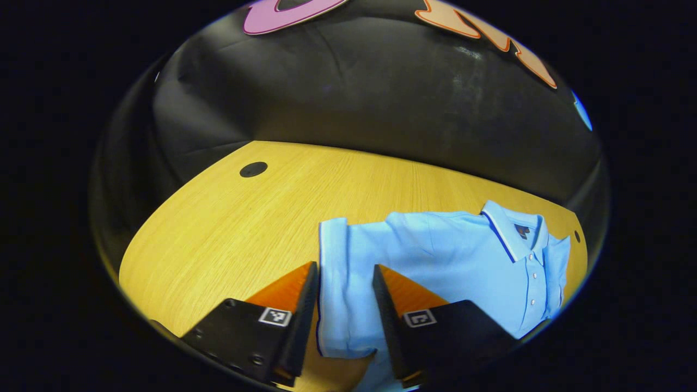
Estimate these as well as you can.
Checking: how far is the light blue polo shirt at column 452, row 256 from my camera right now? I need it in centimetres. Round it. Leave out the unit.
14
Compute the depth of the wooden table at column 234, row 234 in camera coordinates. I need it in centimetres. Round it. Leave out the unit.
16
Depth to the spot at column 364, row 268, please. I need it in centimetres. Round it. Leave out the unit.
14
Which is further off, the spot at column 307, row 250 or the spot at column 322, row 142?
spot at column 322, row 142
